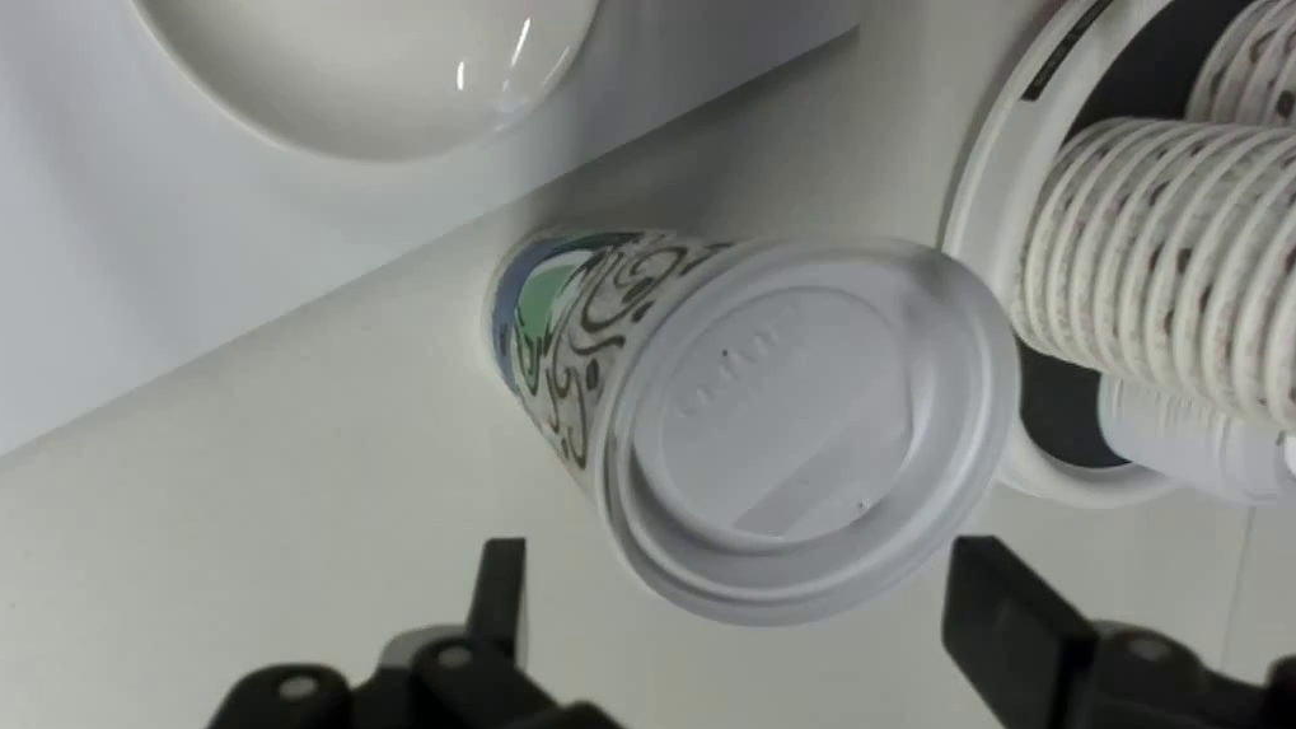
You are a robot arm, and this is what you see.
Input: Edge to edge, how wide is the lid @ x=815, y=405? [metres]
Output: roughly 0.087 m
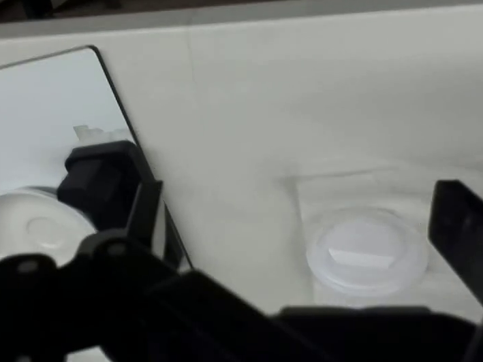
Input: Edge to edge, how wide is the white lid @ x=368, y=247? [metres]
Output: roughly 0.097 m
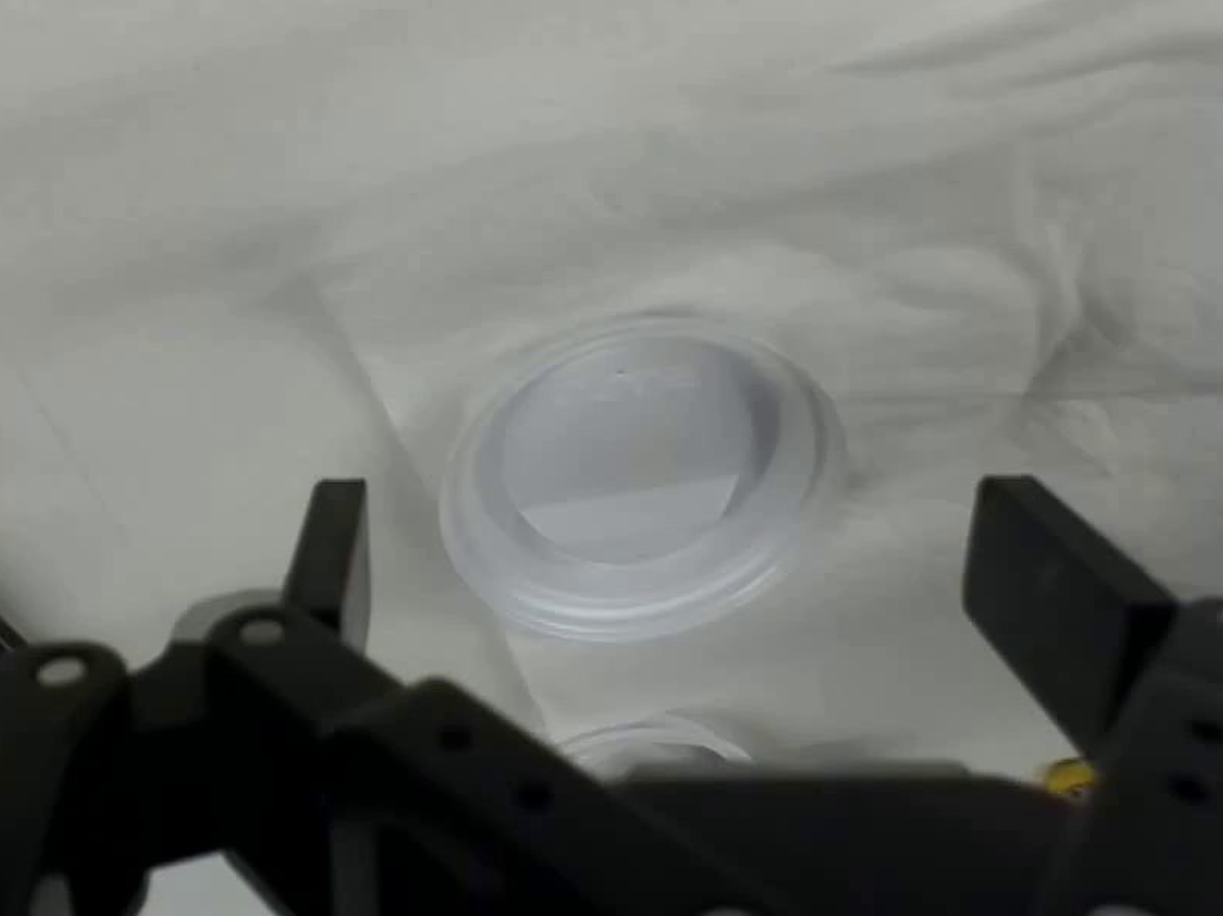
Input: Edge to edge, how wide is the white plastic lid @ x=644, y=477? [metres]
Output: roughly 0.090 m
